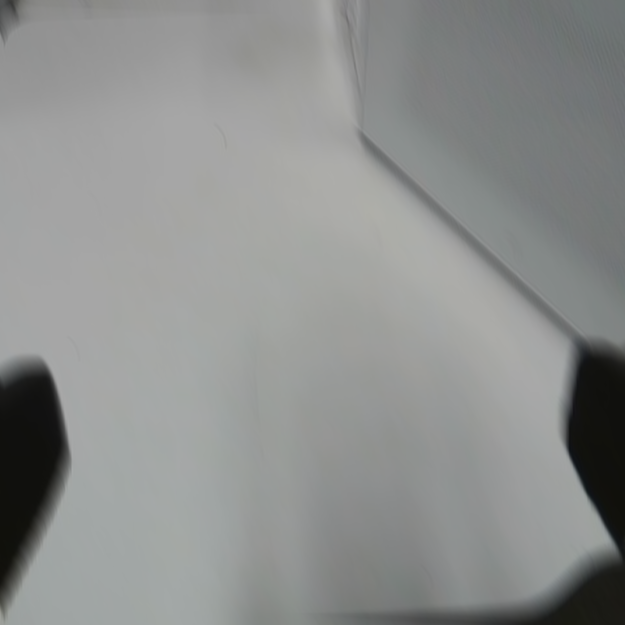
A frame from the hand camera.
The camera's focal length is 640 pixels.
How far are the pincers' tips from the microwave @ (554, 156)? 291 mm
